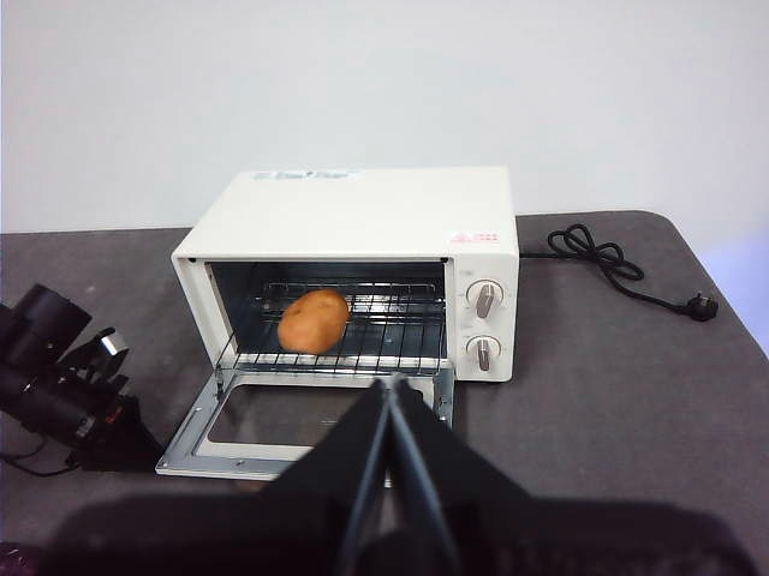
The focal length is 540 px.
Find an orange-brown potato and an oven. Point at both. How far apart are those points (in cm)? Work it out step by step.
Orange-brown potato: pixel (310, 327), depth ≈ 57.9 cm
Oven: pixel (415, 245), depth ≈ 54.8 cm
Offset across the image ≈ 14.0 cm
Depth offset = 57.9 − 54.8 = 3.1 cm
Total distance = √(offset across the image² + depth offset²) = √(14.0² + 3.1²) = 14.3 cm
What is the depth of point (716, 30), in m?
0.81
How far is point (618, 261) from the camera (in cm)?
84.1
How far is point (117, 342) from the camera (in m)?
0.54
